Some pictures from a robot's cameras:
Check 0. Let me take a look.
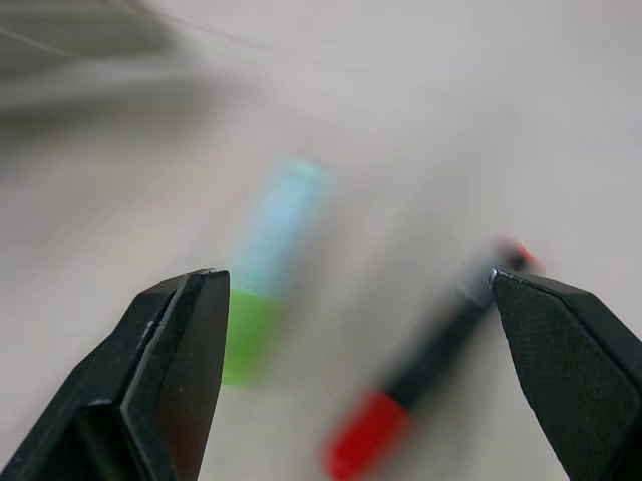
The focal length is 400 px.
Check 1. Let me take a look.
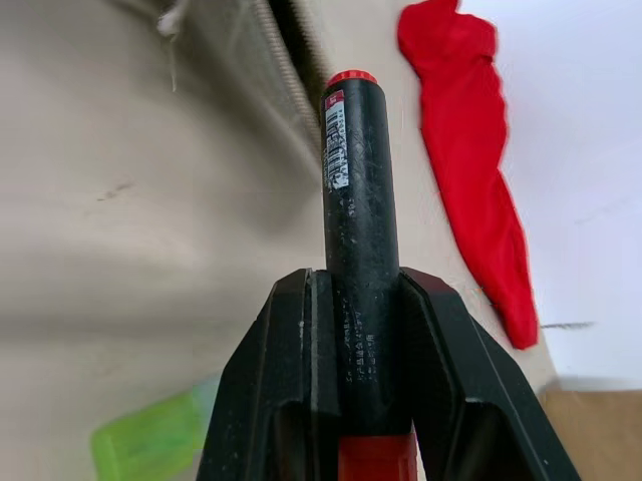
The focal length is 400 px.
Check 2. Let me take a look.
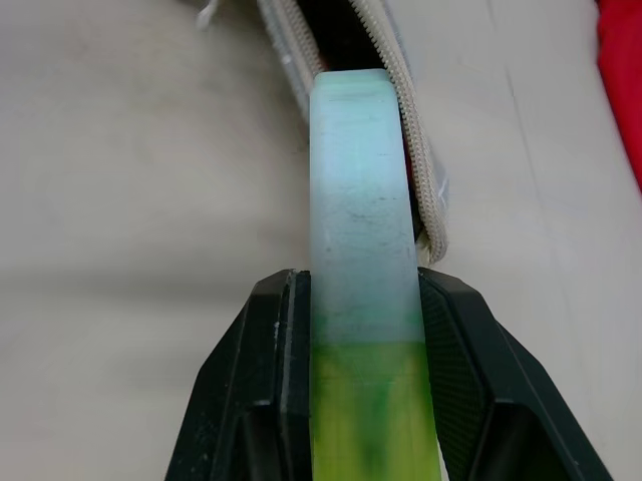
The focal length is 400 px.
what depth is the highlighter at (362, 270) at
8.7 cm

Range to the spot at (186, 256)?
15.8 cm

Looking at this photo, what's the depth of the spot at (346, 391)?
7.8 cm

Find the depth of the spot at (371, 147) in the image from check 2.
10.0 cm

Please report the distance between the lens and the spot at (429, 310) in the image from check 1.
7.2 cm

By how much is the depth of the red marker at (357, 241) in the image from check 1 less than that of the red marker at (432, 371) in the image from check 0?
5.5 cm

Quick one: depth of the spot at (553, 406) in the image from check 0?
7.5 cm

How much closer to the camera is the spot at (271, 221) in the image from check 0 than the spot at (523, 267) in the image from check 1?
32.2 cm

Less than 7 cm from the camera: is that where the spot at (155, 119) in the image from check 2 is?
No

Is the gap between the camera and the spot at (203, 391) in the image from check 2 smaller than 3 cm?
No

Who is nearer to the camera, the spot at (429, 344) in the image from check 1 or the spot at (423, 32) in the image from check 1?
The spot at (429, 344) in the image from check 1

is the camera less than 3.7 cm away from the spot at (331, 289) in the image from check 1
No

